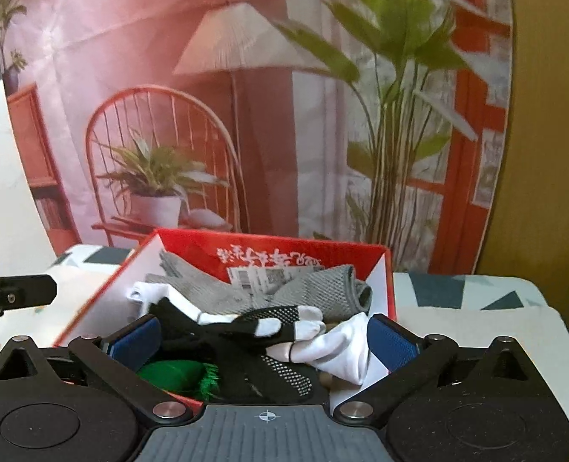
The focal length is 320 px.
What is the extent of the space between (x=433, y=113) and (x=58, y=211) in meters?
0.992

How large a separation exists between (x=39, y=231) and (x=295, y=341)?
105.3cm

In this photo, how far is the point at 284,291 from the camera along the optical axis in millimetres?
365

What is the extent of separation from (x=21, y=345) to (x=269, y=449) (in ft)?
0.249

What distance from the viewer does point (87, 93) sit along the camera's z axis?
576mm

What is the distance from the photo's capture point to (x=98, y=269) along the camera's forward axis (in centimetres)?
55.6

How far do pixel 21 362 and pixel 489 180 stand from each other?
2.137 ft

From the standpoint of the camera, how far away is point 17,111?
2.056ft

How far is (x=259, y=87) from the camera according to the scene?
521mm

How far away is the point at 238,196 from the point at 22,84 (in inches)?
27.79

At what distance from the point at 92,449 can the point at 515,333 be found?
516 mm

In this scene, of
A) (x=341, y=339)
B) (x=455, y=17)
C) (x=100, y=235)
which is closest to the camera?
(x=341, y=339)

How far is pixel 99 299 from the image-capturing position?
0.303 m

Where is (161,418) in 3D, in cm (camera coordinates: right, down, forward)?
(-2.3, 3.6, 5.1)

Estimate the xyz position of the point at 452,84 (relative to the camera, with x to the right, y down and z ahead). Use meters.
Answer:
(0.284, -0.247, 0.440)

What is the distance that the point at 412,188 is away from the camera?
553 mm

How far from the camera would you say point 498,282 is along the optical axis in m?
0.474

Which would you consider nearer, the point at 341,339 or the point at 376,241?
the point at 341,339

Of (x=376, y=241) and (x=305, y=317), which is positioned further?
(x=376, y=241)

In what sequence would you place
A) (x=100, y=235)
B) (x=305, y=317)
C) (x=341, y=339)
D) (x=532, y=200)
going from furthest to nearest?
1. (x=100, y=235)
2. (x=532, y=200)
3. (x=305, y=317)
4. (x=341, y=339)

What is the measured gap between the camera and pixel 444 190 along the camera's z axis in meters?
0.538

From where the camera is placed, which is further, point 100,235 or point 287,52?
point 100,235

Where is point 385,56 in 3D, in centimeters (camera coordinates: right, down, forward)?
(16.8, -28.5, 44.7)
